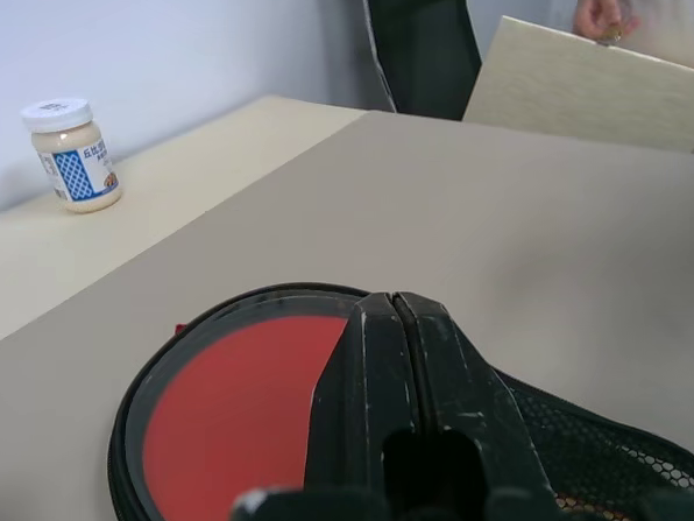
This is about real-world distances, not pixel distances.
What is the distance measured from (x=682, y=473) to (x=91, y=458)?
28.9cm

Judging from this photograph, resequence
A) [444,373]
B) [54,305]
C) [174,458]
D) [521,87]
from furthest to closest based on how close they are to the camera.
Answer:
[521,87] → [54,305] → [174,458] → [444,373]

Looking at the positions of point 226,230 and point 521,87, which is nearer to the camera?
point 226,230

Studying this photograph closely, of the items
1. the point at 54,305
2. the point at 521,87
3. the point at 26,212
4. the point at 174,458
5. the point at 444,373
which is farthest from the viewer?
the point at 521,87

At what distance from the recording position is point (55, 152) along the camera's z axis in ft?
1.588

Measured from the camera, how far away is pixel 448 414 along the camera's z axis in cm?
5.9

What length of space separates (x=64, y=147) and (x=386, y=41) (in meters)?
0.608

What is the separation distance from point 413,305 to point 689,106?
714 millimetres

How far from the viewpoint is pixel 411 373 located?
65 mm

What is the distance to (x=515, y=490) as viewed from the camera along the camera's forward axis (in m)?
0.056

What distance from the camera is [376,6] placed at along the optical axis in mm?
847

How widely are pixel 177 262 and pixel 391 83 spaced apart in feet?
2.141

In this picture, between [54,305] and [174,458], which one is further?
[54,305]

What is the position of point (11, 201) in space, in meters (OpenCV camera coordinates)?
(-0.398, -0.071, 0.549)

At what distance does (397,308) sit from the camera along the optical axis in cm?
8.2

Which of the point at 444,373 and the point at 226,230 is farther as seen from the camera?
the point at 226,230

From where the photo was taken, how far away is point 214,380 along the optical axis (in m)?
0.257

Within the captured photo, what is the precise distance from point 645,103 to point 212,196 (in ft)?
1.940

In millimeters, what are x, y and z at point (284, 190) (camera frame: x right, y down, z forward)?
(-67, -76, 505)

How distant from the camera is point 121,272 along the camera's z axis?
394 mm

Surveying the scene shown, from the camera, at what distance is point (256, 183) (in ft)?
1.717

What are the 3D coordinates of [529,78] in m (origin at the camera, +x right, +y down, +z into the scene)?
(0.279, -0.279, 0.702)
